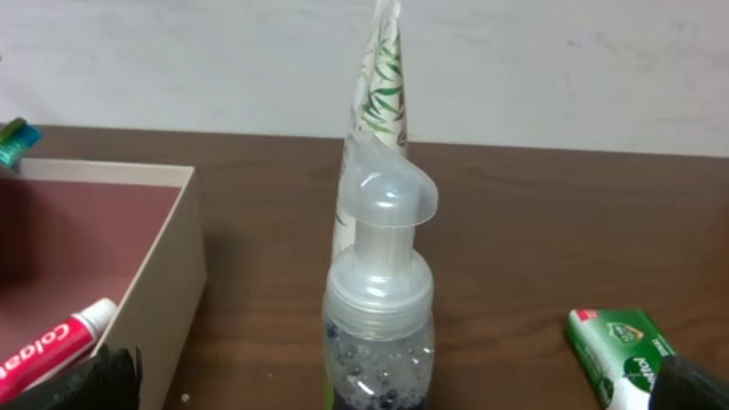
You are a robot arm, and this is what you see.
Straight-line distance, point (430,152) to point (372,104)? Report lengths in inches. About 13.8 in.
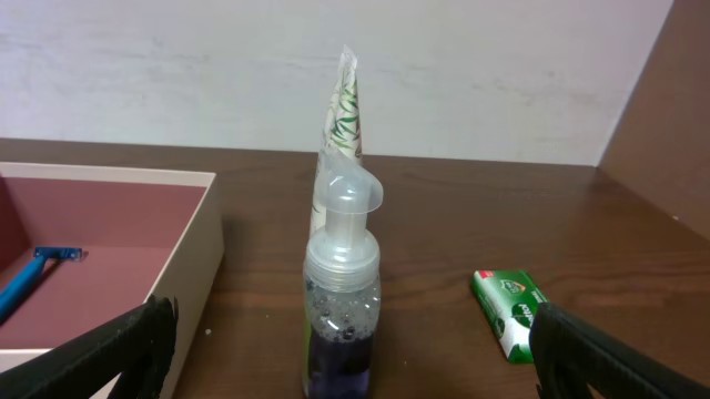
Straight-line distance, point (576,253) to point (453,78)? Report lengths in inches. About 12.1 in.
